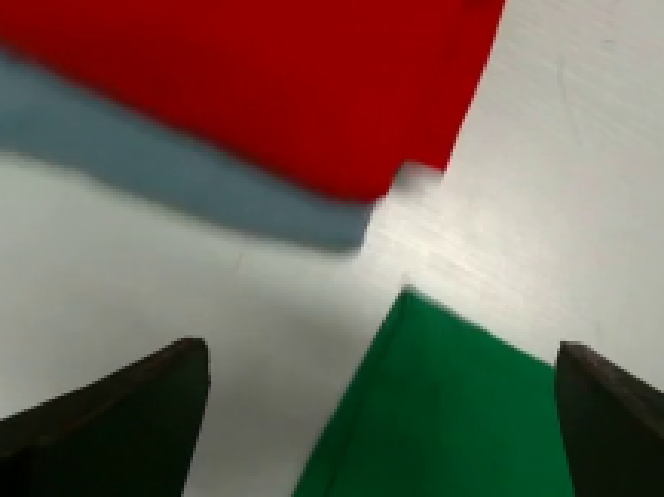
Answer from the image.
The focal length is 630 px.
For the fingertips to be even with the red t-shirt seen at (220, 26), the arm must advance 0.112 m.
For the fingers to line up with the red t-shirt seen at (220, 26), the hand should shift 0.054 m left.
